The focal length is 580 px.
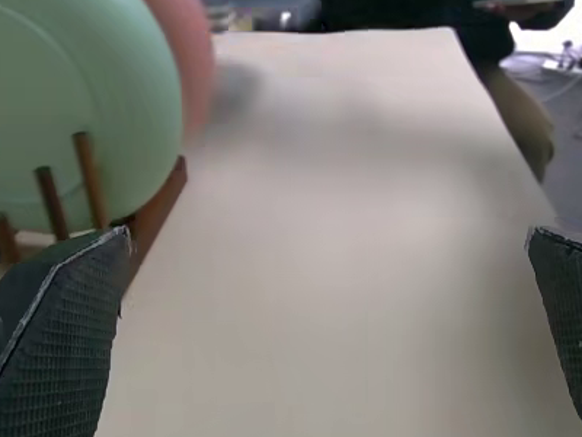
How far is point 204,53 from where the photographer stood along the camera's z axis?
1.155 feet

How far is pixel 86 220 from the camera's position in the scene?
329 millimetres

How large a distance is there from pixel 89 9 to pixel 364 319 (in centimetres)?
19.9

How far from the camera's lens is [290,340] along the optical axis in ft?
0.920

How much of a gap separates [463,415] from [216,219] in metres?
0.196

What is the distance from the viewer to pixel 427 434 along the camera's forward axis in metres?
0.231

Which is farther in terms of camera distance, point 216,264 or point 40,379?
point 216,264

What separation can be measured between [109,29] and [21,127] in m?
0.078

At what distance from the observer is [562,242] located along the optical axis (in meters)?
0.090

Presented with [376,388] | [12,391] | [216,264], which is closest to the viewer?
[12,391]

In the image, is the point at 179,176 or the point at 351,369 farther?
the point at 179,176

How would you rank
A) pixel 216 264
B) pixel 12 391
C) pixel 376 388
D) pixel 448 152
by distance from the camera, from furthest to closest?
pixel 448 152, pixel 216 264, pixel 376 388, pixel 12 391

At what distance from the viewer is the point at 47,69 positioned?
27.5cm

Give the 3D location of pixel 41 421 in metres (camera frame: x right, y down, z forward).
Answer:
(-0.029, 0.024, 0.067)

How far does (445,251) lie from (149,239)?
176mm

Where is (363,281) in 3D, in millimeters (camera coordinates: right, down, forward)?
(39, 34, 313)

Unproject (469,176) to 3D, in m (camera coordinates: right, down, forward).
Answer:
(0.124, -0.029, 0.403)

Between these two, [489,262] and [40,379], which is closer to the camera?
[40,379]

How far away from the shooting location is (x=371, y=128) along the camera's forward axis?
474 millimetres

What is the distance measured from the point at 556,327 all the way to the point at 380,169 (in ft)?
1.080

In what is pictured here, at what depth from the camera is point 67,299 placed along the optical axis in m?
0.075

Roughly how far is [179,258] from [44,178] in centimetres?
9.2

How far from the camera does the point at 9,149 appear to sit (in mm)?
308
